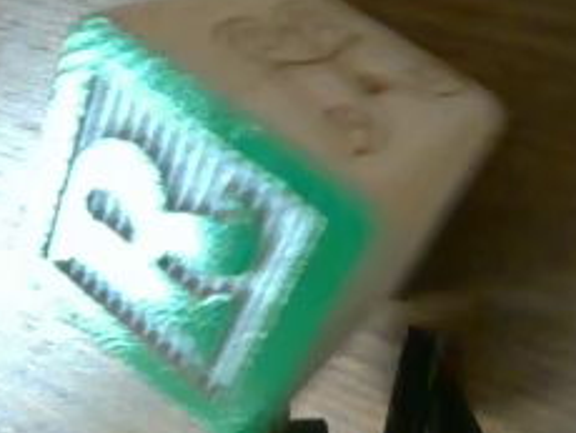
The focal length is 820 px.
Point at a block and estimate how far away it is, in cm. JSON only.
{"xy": [266, 141], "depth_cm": 6.3}
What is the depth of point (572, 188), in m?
0.082
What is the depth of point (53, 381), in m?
0.133
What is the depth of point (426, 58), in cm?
8.4
